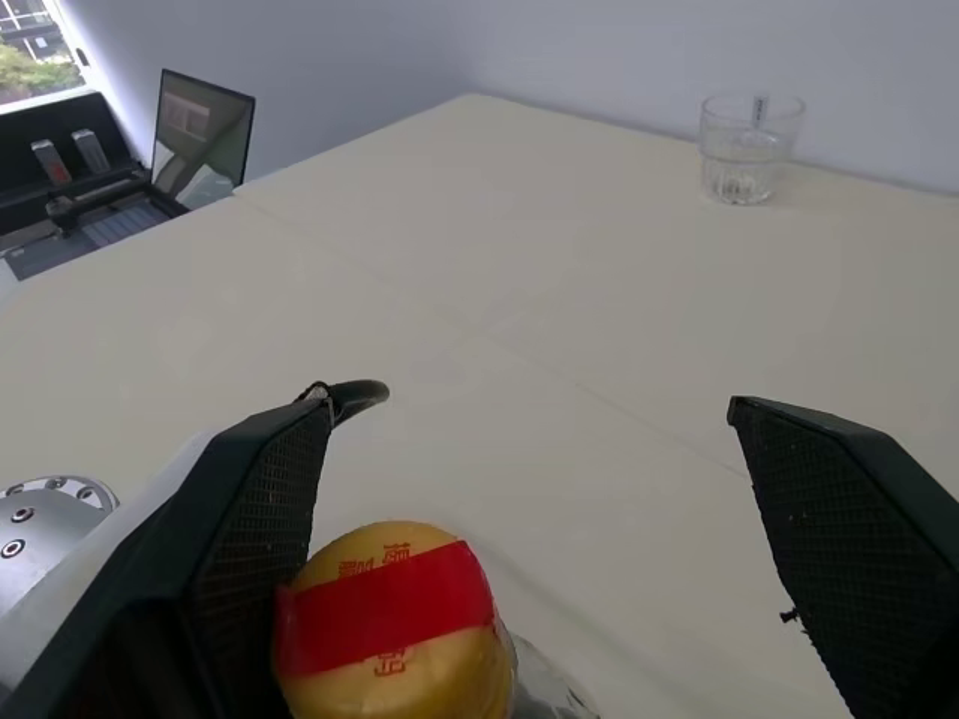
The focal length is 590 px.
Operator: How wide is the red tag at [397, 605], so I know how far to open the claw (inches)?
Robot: 0.4 in
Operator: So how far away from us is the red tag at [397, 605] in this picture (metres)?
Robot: 0.075 m
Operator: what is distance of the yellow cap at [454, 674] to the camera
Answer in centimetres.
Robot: 6.9 cm
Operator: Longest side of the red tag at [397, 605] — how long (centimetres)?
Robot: 2.8 cm
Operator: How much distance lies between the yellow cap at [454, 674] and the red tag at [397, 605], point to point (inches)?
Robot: 0.4 in
